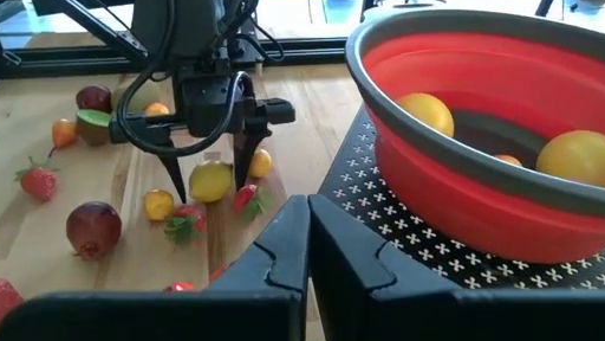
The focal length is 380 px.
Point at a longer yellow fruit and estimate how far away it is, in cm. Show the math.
Position in the image: (209, 178)
Opposite edges: (189, 181), (232, 181)
Apparent span = 232 − 189 = 43 px
True span ≈ 4.5 cm
Depth = focal length × true span ÷ apparent span = 380 × 4.5 ÷ 43 = 39.8 cm
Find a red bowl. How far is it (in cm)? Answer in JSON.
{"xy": [534, 71], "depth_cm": 27.1}
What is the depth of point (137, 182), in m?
0.432
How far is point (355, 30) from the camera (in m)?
0.232
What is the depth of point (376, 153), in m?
0.246
